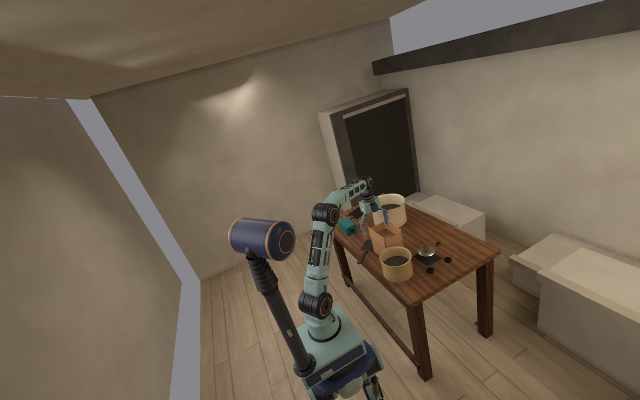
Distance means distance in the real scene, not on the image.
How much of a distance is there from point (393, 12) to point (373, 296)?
309.0 cm

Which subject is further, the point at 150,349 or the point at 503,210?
the point at 503,210

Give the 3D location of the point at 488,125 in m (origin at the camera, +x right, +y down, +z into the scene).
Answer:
(1.536, -0.679, 2.469)

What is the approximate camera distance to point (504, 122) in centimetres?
232.5

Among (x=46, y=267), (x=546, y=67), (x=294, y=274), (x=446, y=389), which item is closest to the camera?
(x=46, y=267)

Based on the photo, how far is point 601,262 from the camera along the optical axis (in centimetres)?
166.4

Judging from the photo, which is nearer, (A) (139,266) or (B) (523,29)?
(B) (523,29)

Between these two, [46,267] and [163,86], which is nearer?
[46,267]

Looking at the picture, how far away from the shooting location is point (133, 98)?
8.827ft

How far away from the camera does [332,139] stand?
129.12 inches

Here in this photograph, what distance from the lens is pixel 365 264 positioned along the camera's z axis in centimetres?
183.4

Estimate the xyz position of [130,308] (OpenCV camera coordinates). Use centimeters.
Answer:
(-154.2, 88.3, 220.4)

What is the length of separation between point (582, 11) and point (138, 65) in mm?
2766

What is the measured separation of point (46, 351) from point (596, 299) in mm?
2827

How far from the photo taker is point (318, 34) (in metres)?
3.021

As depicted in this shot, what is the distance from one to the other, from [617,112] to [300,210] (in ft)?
10.051

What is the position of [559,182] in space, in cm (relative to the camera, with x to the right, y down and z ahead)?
(187.4, -13.7, 211.9)

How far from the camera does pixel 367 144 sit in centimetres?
321.8

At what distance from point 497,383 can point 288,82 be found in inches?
130.24

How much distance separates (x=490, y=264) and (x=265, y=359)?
6.177ft

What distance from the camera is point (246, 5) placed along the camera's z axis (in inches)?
49.48

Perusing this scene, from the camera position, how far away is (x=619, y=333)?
144.0 cm

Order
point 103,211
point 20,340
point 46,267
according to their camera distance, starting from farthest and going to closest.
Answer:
point 103,211 > point 46,267 > point 20,340
